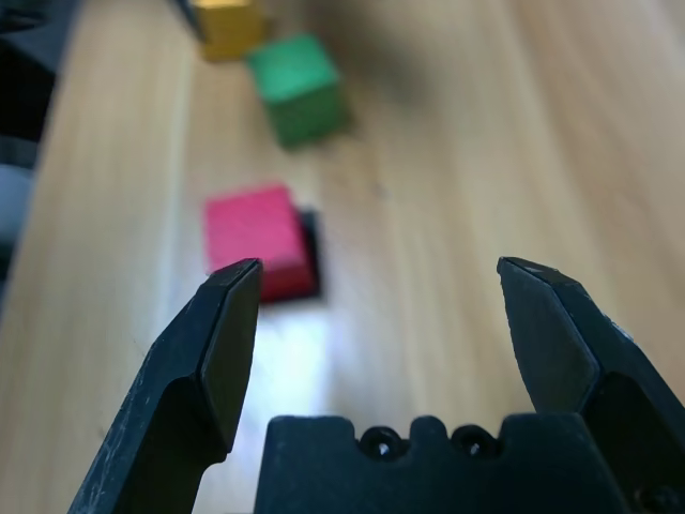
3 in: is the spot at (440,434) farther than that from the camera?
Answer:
no
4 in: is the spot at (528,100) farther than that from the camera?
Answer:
yes
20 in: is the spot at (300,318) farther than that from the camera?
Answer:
no
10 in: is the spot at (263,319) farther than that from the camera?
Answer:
no
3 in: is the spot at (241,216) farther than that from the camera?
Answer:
yes
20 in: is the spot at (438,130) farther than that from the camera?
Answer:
no
